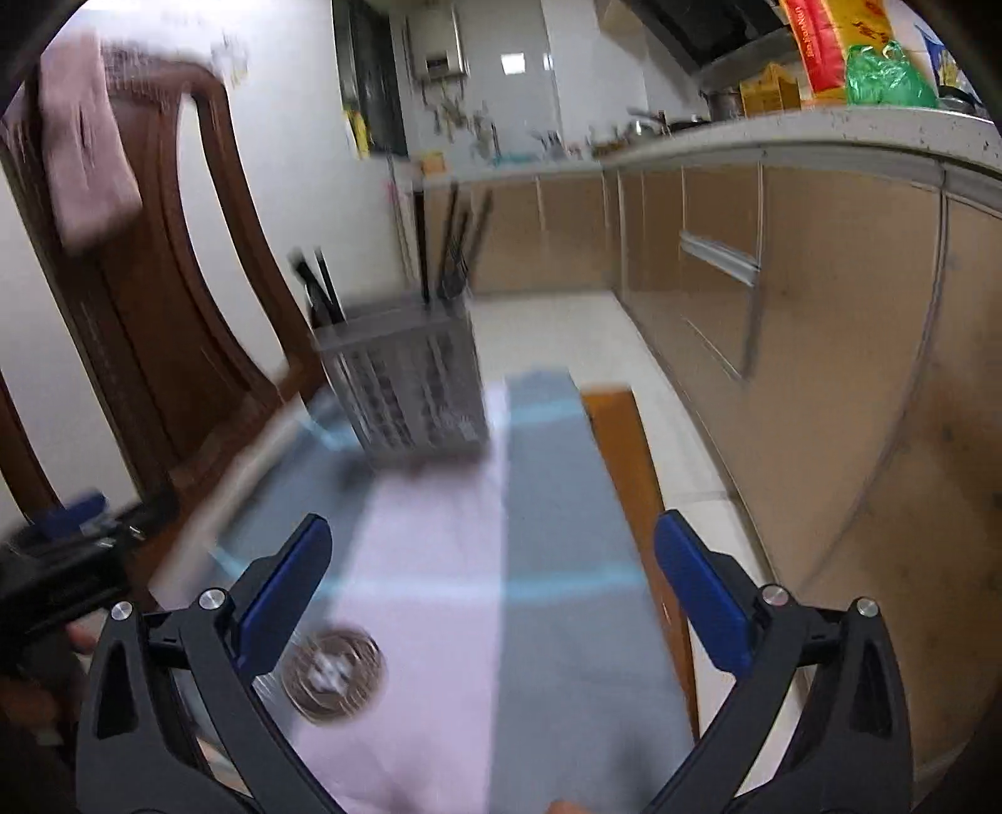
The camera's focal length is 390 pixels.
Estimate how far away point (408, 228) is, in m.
1.972
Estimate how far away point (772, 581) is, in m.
0.550
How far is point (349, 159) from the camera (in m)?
1.312
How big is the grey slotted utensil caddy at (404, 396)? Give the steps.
Physical size: about 16.1 cm
Opposite edges: (388, 301), (416, 459)
Apparent size = sqrt((416 - 388)^2 + (459 - 301)^2) = 160 px
